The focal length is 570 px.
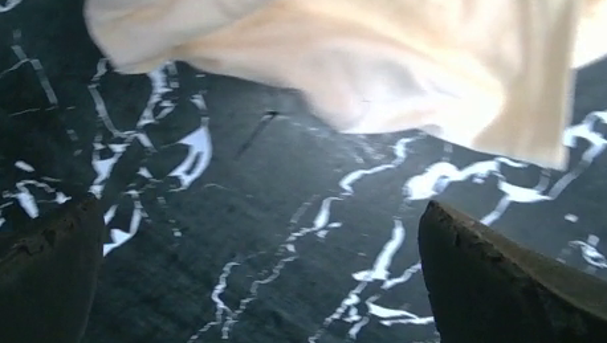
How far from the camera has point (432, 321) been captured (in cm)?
25.1

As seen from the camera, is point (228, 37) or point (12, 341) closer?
point (12, 341)

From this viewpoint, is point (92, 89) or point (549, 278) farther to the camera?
point (92, 89)

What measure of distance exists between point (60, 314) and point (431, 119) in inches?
5.03

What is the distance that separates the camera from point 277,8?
0.532ft

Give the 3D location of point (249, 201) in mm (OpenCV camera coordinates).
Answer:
(-21, 11, 220)

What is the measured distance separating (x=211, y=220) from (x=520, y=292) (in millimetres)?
148

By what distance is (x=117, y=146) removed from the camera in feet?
0.682

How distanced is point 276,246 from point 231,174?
0.037 m

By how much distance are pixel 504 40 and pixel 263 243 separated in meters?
0.117

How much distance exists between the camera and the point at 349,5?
0.549 feet

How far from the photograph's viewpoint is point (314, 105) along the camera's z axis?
17.8 centimetres

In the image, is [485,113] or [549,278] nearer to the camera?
[549,278]

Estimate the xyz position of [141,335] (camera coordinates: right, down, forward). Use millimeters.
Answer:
(-72, 73, 253)

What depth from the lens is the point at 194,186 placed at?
0.711 feet

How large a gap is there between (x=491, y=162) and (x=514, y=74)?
0.144ft

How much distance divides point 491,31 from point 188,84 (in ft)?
0.327

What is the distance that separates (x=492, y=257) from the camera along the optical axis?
0.106 m

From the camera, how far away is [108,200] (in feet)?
0.718

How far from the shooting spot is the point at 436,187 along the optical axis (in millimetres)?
219

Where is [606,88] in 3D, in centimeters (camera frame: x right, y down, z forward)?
(10.4, -2.9, 20.1)

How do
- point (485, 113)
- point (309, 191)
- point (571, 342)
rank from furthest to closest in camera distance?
point (309, 191)
point (485, 113)
point (571, 342)

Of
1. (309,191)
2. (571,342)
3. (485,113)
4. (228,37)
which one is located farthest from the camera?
(309,191)
